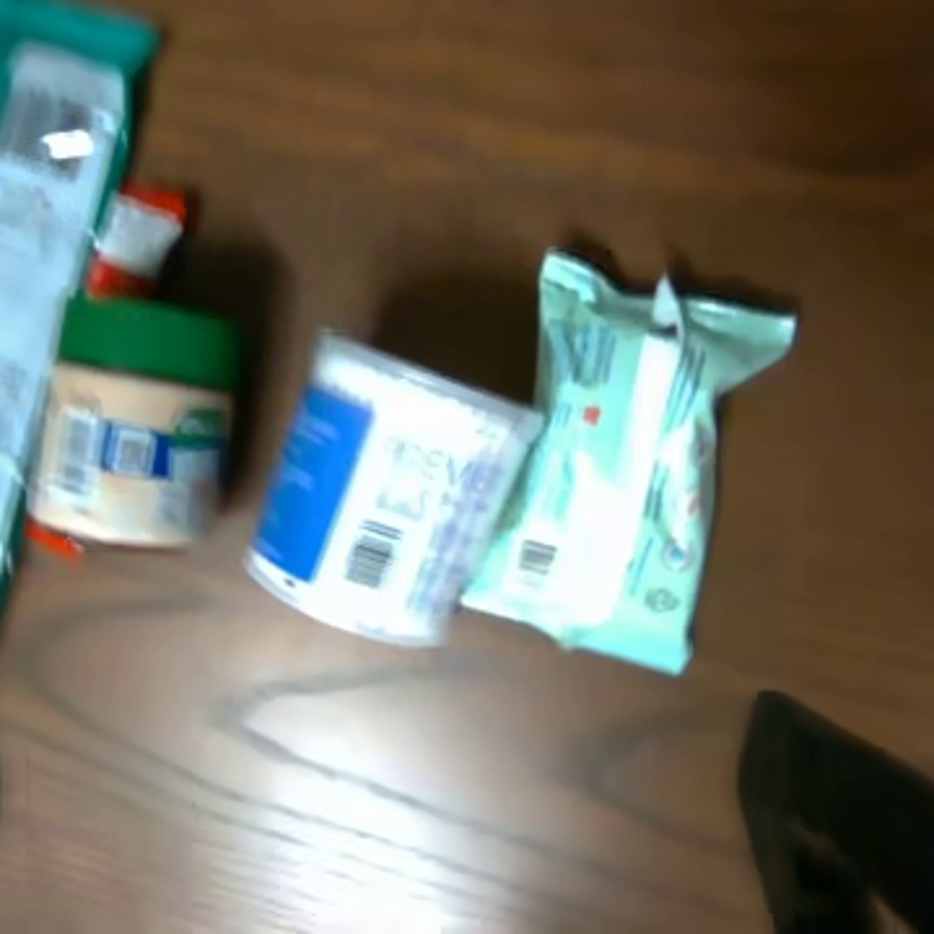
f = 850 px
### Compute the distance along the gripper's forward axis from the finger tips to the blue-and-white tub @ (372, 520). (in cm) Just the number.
15.1

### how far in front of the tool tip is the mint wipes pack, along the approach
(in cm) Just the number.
18.0

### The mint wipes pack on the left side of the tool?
No

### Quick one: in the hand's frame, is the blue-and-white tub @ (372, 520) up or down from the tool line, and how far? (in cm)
down by 4.9

